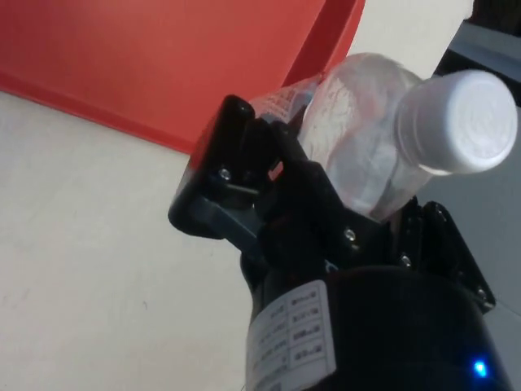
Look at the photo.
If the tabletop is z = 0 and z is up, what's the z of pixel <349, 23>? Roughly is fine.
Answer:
Approx. 36 millimeters
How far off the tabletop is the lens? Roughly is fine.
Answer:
Approx. 374 millimeters
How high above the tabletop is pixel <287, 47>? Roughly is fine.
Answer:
Approx. 0 millimeters
